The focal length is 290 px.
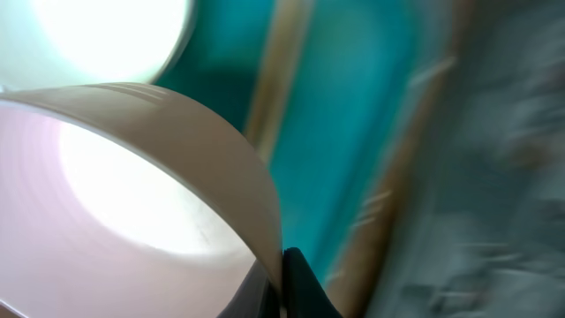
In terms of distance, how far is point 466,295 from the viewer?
221mm

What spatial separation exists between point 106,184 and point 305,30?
138 millimetres

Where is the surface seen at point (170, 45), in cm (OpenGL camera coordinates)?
(-6.8, 7.0, -17.7)

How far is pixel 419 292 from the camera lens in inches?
8.80

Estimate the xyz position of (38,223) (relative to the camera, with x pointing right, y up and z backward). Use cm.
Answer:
(-9.1, -2.5, -10.7)

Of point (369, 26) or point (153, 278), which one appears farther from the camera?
point (369, 26)

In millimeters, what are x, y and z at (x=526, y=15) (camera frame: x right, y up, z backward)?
(147, 85, -169)

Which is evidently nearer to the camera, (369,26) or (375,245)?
(369,26)

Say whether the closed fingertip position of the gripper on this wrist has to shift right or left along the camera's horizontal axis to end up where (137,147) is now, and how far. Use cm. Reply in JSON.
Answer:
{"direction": "left", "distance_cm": 3.0}

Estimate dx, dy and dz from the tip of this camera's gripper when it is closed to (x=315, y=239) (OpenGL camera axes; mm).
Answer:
(27, -26, -119)

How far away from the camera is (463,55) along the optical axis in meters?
0.176

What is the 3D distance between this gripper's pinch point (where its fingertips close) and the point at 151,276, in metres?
0.064

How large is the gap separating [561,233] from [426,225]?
0.096 m

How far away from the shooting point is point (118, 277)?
0.391ft

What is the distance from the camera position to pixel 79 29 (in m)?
0.168

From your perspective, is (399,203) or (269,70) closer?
(269,70)

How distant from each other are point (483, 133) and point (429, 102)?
0.142 ft

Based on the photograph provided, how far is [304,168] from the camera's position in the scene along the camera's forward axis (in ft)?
0.658

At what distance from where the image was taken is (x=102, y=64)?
17.5 centimetres

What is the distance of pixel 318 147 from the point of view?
19.6 centimetres

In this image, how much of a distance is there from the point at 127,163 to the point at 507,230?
0.250 metres

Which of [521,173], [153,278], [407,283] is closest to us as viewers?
[153,278]

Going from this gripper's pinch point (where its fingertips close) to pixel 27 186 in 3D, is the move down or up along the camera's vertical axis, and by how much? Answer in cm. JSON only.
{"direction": "up", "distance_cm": 2.4}

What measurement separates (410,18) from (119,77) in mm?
183

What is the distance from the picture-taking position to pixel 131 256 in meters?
0.124

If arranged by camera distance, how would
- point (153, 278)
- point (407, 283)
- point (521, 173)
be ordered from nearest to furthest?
point (153, 278) → point (521, 173) → point (407, 283)

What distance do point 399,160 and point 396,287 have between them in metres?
0.104
